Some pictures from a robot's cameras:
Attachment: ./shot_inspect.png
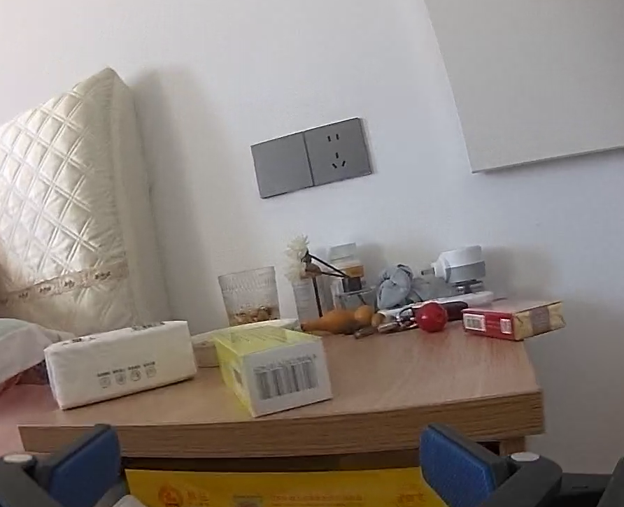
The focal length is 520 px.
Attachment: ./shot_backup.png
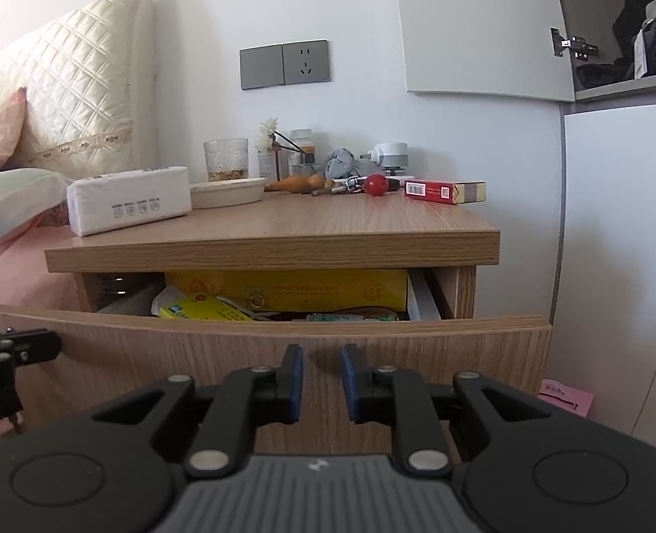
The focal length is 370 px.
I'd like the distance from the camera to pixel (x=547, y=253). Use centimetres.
70.2 cm

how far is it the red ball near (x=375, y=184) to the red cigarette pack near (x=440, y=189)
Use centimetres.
11.2 cm

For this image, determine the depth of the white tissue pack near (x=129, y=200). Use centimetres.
35.5 cm

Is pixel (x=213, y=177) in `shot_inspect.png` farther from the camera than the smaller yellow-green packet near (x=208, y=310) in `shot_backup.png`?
yes

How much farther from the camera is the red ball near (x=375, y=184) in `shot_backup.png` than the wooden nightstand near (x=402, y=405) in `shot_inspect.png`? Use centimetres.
19.8 cm

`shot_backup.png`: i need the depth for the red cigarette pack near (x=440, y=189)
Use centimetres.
38.3 cm

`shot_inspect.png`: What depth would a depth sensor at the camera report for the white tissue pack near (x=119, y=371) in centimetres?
43.9 cm

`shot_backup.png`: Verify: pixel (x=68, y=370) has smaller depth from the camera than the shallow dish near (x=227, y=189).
yes

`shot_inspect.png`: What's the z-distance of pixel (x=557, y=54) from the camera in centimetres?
63.5 cm

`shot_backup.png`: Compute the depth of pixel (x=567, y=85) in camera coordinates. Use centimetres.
56.8 cm

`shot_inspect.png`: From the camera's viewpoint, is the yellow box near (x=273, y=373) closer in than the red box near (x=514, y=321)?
yes

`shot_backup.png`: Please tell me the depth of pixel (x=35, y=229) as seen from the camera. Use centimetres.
44.3 cm

